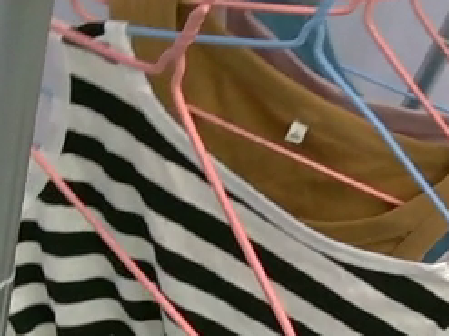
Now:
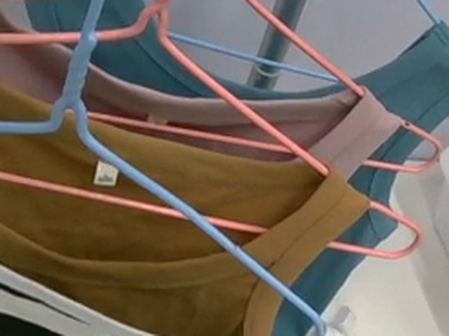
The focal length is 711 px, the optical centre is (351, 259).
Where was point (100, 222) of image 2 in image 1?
[280, 178]
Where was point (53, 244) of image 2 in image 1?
hidden
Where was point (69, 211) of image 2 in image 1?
[260, 164]
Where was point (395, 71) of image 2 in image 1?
out of view
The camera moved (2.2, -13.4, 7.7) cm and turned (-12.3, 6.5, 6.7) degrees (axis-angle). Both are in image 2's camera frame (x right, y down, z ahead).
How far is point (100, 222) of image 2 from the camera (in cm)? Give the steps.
In image 1: (280, 178)
Lens distortion: small
Corrected for the turn = (280, 178) rotated by (12.3, -6.5, -6.7) degrees = (173, 29)
Parallax in y = 29 − 222 = -193 px
Pixels from centre = 29 − 259 = -230 px
Depth = (focal length × move down − pixels from centre × move ahead) / parallax = (711 × (-13.4) − (-230) × 7.7) / (-193) = (-9527.4 − (-1771)) / (-193) = -7756.4 / (-193) = 40.2 cm
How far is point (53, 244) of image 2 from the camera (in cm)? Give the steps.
In image 1: hidden, so can't triangulate
Estimated depth ≈ 40.4 cm
